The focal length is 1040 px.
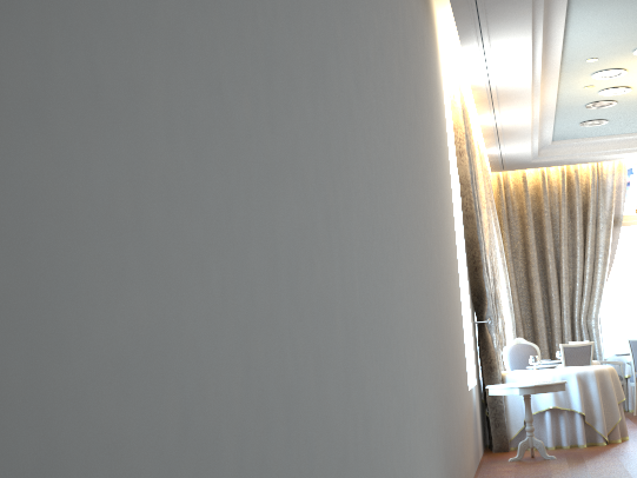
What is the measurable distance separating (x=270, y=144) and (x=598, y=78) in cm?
1062

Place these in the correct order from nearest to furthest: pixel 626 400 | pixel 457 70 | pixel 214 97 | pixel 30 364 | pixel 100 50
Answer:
1. pixel 30 364
2. pixel 100 50
3. pixel 214 97
4. pixel 457 70
5. pixel 626 400

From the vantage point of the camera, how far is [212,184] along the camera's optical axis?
220cm

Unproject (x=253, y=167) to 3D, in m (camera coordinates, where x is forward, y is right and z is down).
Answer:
(2.56, -0.16, -0.17)

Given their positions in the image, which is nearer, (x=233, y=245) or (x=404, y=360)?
(x=233, y=245)

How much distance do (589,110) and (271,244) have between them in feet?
41.3

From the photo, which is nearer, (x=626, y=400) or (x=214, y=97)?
(x=214, y=97)

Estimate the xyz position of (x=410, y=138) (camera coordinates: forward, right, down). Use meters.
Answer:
(6.50, 0.57, -0.63)

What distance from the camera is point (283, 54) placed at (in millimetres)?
3005

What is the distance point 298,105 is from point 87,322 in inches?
68.4

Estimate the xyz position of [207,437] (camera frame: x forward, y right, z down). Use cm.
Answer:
(203, -21, 38)

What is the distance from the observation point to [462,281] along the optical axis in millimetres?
11452

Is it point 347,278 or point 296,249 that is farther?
point 347,278

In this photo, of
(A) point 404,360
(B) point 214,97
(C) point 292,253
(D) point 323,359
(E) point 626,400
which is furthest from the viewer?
(E) point 626,400

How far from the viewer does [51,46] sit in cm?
148

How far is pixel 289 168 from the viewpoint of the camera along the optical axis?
9.68 feet

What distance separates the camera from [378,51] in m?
5.26

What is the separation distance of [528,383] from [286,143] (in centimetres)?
830

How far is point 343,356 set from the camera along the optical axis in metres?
3.53

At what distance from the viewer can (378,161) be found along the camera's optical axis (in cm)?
488

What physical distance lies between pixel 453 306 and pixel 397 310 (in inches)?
156

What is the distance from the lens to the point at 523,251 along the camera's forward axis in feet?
58.4

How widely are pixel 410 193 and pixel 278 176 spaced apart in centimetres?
345
